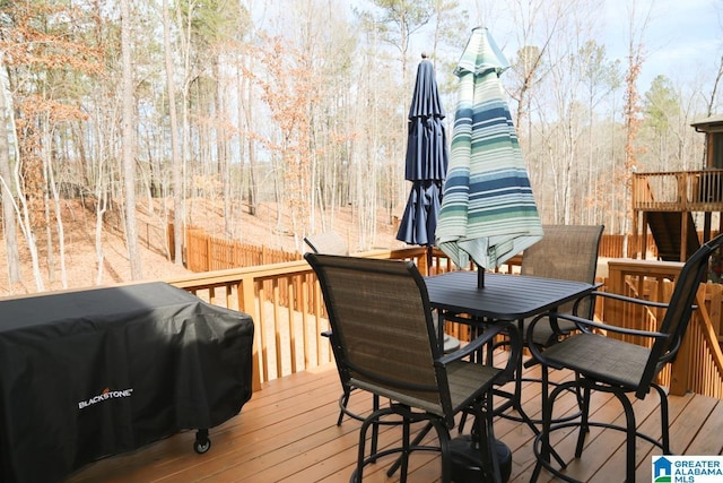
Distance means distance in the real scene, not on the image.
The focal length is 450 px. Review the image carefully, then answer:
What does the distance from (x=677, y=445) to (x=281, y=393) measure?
245 centimetres

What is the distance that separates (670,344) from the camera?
1.93 metres

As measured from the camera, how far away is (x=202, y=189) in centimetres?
1510

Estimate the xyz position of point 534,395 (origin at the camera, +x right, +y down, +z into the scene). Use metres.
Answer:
(1.23, 1.09, 3.23)

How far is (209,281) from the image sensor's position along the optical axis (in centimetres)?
304

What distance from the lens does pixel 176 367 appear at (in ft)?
7.50

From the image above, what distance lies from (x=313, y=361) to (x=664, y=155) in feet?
72.3

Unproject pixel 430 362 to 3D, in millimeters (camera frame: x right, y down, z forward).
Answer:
(243, 423, 1587)

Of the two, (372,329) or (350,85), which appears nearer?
(372,329)

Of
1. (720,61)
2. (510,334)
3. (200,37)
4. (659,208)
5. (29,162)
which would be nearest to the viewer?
(510,334)

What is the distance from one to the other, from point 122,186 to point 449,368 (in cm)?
1247

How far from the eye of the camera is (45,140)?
33.2 feet

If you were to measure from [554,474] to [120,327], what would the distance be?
2.13m

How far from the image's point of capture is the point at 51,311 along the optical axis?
2.08 metres

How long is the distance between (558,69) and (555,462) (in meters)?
18.0

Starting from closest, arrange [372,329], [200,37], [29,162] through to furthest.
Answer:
[372,329]
[29,162]
[200,37]

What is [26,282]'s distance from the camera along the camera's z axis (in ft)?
33.0

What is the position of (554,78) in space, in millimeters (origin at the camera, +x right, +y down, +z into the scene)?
(7465, -6305, 17562)

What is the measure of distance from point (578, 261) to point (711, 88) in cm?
2133

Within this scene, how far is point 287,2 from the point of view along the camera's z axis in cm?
1290

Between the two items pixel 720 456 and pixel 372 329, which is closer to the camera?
pixel 372 329

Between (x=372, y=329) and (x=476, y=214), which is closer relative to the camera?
(x=372, y=329)

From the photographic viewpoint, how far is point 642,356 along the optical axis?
2125 millimetres
